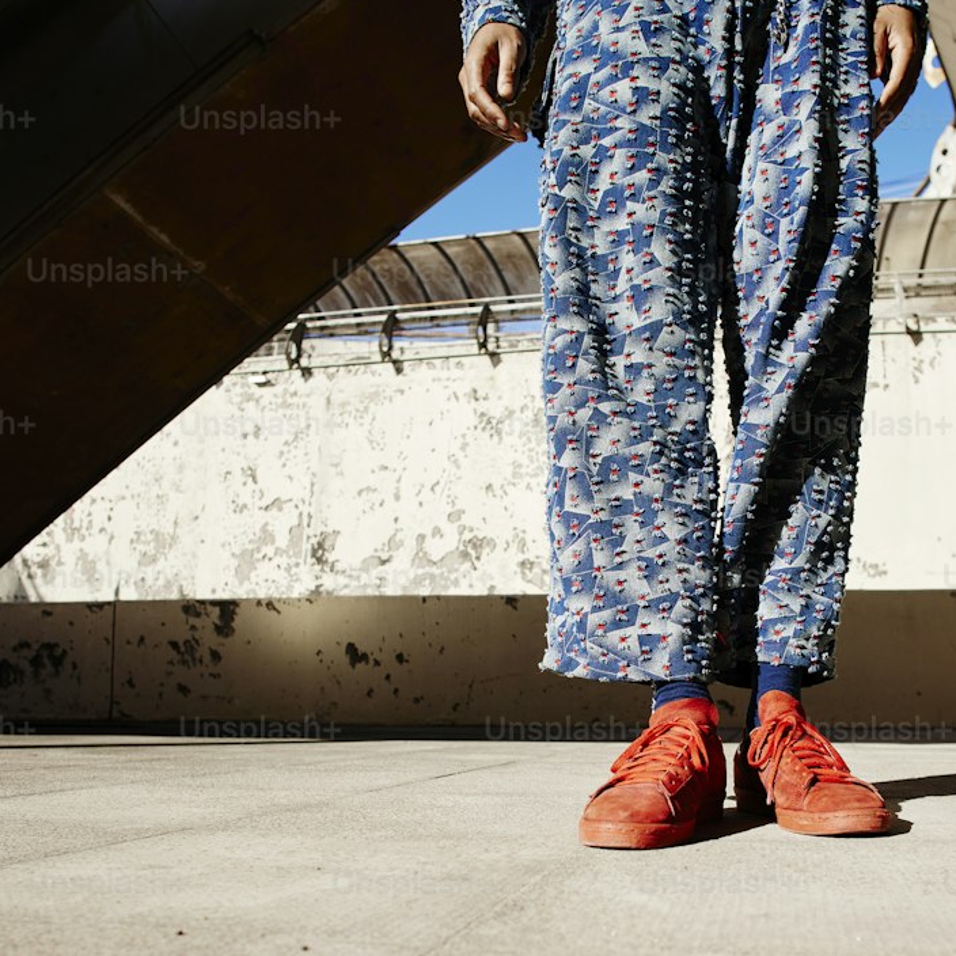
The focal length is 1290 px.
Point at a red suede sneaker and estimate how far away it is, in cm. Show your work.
Pixel: (803, 777)
Opposite edges: (751, 733), (877, 834)
Apparent size = sqrt((877 - 751)^2 + (834 - 733)^2) = 161 px
Physical size ≈ 18.0 cm
Distance = focal length * physical size / apparent size = 1290 * 18.0 / 161 = 144.2 cm
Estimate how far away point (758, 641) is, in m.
1.583
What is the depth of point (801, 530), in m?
1.597
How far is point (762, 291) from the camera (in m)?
1.593
